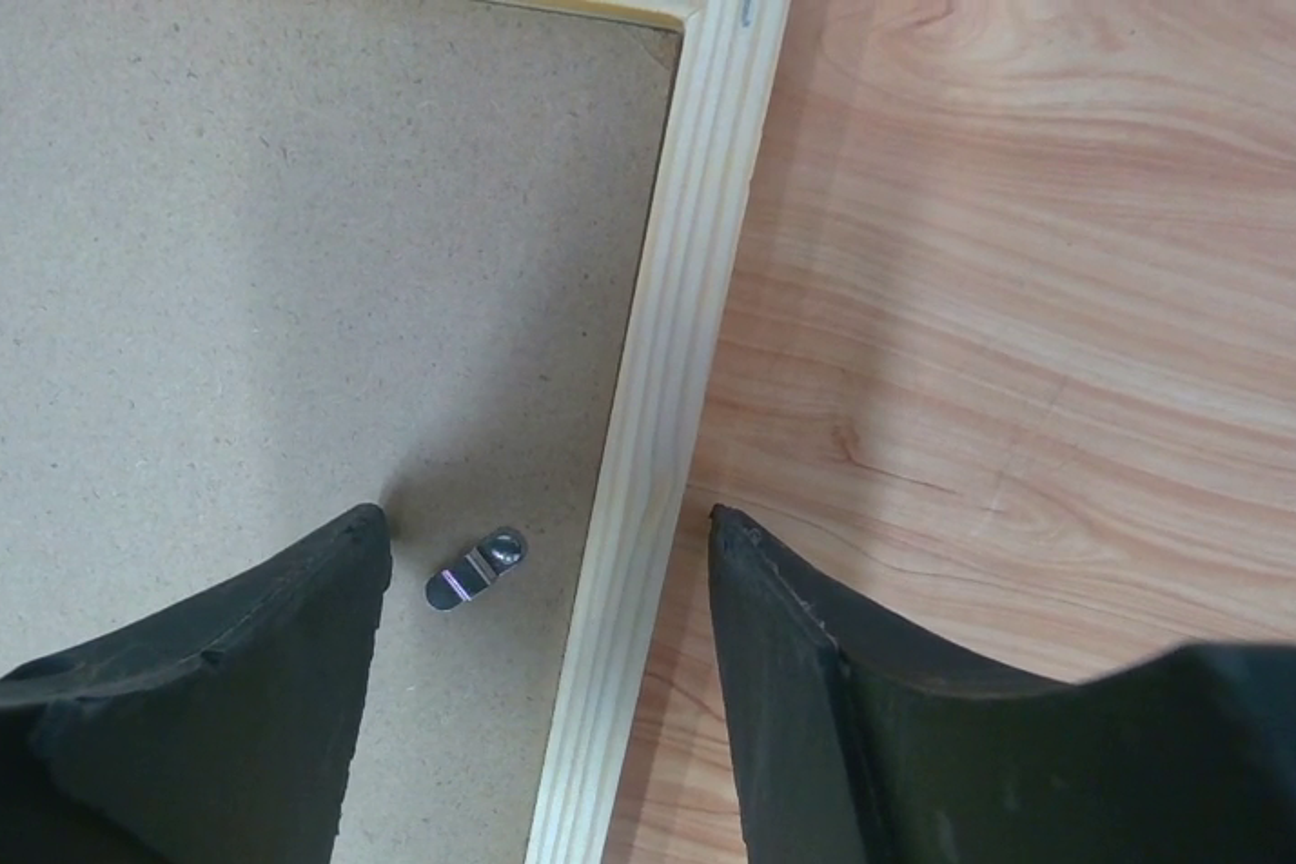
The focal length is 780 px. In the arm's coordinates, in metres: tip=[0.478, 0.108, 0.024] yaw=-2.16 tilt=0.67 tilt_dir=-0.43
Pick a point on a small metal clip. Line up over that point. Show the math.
Small metal clip: at (485, 563)
Where the gripper would land: (540, 523)
Error right in the image ~ -0.011 m
Error up in the image ~ -0.009 m
Image right, in the arm's axes = (cos(yaw), sin(yaw)) = (cos(-2.16), sin(-2.16)) = (-0.556, -0.831)
Image up, in the arm's axes = (-sin(yaw), cos(yaw)) = (0.831, -0.556)
Move = error right * image right + error up * image up = -0.011 * (-0.556, -0.831) + (-0.009) * (0.831, -0.556) = (-0.001, 0.014) m
Target = tip + move = (0.478, 0.108) + (-0.001, 0.014) = (0.477, 0.122) m
Distance to move = sqrt((-0.001)**2 + 0.014**2) = 0.014 m
Lined up to begin with (within 0.02 m)? 0.014 < 0.02, so yes
